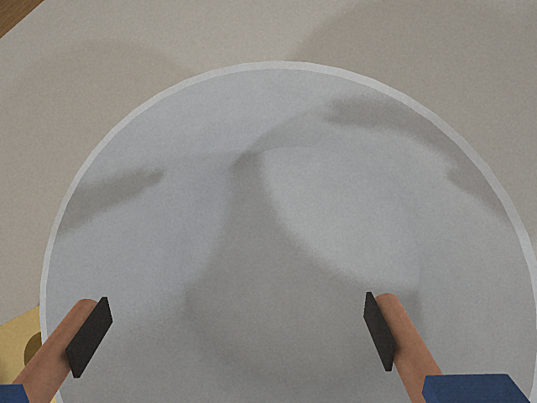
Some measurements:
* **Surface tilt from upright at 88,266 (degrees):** 2
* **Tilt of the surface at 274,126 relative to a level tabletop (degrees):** 88
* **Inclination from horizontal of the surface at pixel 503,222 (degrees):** 88
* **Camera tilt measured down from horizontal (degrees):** 79
